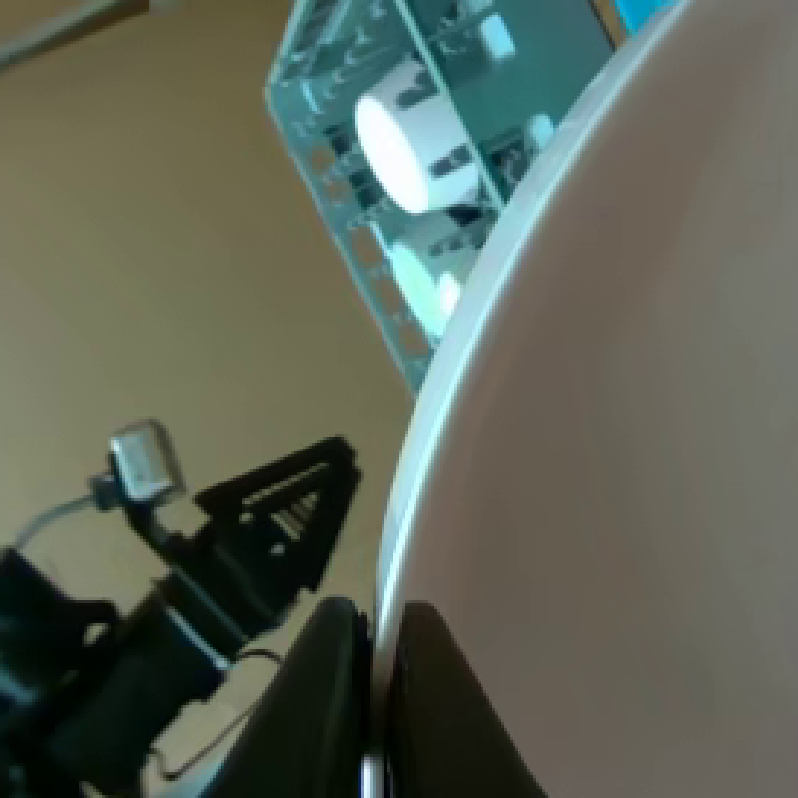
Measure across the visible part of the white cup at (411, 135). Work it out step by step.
Actual span ≈ 10.5 cm
Edge pixels: (383, 78), (447, 206)
Span in pixels = √((447 − 383)² + (206 − 78)²) = 143 px
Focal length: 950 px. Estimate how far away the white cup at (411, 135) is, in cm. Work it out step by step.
Distance = focal length × actual span / span in pixels = 950 × 10.5 / 143 = 69.8 cm
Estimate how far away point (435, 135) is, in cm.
67.0
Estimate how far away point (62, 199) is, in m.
1.158
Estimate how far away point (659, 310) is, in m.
0.112
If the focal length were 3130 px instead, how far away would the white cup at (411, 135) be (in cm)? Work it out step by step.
Distance = focal length × actual span / span in pixels = 3130 × 10.5 / 143 = 229.8 cm
